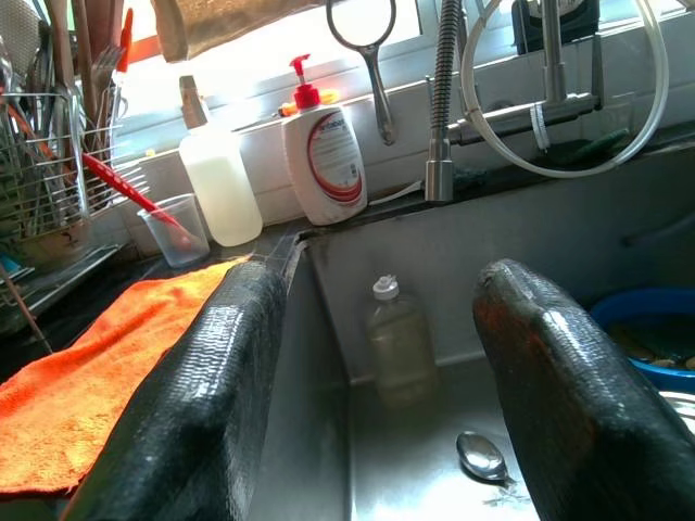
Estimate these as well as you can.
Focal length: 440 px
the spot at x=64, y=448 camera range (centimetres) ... 25
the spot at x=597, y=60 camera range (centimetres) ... 47
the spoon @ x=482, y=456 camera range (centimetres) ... 44
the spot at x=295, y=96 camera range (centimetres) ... 50
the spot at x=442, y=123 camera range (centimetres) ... 35
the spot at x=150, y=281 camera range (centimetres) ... 47
